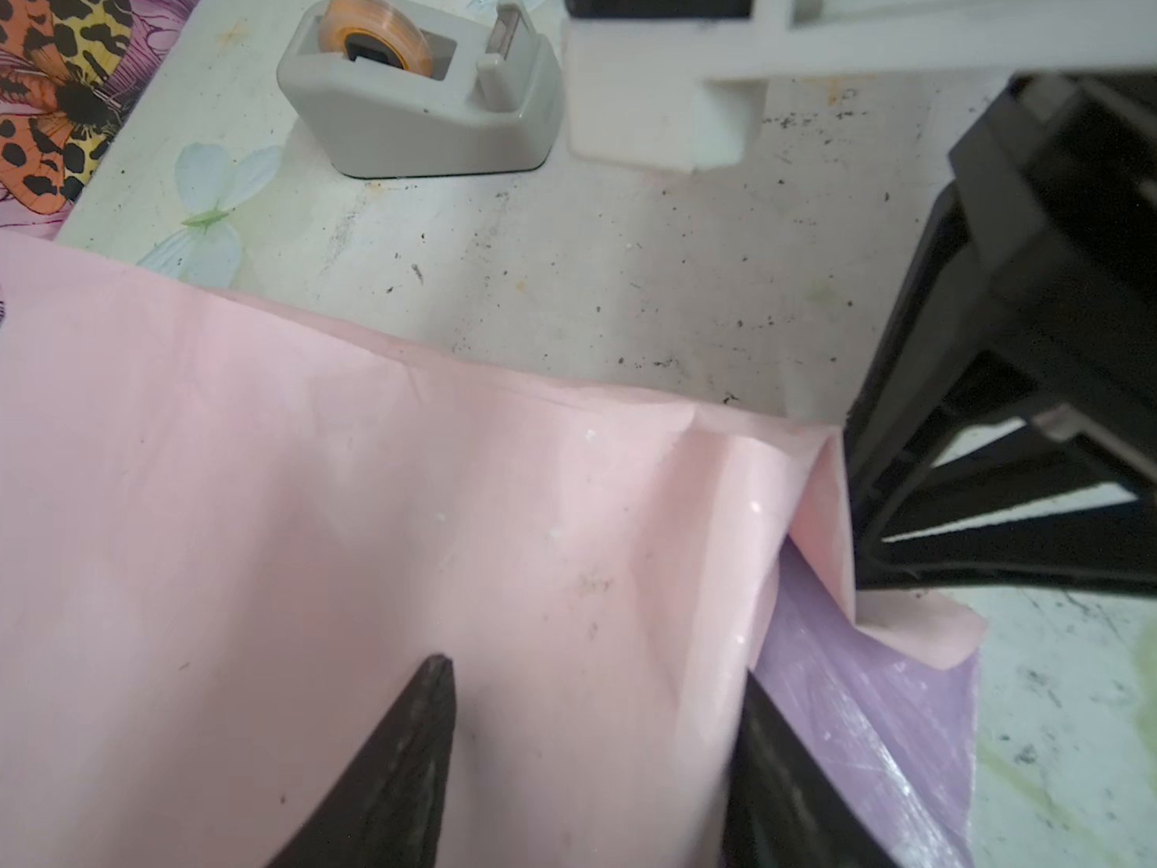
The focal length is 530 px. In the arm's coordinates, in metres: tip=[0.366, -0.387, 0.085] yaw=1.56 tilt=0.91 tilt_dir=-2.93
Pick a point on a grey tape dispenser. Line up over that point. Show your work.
Grey tape dispenser: at (421, 91)
Where the gripper would land: (645, 671)
Error right in the image ≈ -0.076 m
Error up in the image ≈ 0.203 m
Image right, in the arm's axes = (cos(yaw), sin(yaw)) = (cos(1.56), sin(1.56)) = (0.011, 1.000)
Image up, in the arm's axes = (-sin(yaw), cos(yaw)) = (-1.000, 0.011)
Move = error right × image right + error up × image up = -0.076 × (0.011, 1.000) + 0.203 × (-1.000, 0.011) = (-0.204, -0.074) m
Target = tip + move = (0.366, -0.387) + (-0.204, -0.074) = (0.162, -0.461) m
Distance to move = √((-0.204)² + (-0.074)²) = 0.217 m
Lined up before moving (within 0.02 m)? 0.217 ≥ 0.02, so no
